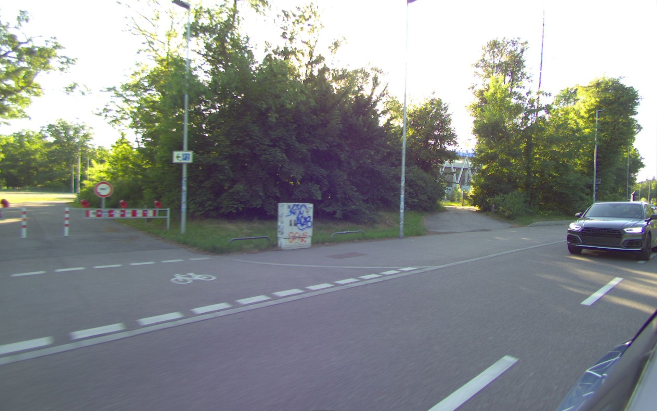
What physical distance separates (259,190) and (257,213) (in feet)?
9.53

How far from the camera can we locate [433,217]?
80.1 feet

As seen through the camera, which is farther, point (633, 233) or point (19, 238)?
point (19, 238)

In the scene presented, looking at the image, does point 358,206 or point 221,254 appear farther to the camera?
point 358,206

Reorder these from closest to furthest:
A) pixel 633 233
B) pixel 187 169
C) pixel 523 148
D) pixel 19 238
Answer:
pixel 633 233, pixel 19 238, pixel 187 169, pixel 523 148

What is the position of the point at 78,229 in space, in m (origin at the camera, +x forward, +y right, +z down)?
(14.08, -10.17, 1.10)

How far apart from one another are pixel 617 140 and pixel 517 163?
1710 centimetres

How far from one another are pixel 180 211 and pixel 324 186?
8.04 m

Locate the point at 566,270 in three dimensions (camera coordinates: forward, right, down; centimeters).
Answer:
(765, 545, 149)

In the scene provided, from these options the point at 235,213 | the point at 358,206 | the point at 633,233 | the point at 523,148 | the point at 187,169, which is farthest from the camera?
the point at 523,148

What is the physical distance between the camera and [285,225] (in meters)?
10.8

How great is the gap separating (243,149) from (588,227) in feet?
40.7

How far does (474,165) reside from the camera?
34.5 m

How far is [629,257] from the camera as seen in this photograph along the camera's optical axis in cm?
949

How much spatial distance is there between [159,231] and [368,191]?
14.0 metres

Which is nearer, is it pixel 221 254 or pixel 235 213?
pixel 221 254

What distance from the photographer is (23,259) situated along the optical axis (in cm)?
809

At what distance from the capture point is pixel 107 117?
4213 cm

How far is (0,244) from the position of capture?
32.8ft

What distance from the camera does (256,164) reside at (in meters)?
15.2

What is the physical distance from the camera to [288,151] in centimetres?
1601

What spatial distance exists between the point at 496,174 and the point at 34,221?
33.1 metres

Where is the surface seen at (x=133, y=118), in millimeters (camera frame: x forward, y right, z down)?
(21903, -12311, -5171)
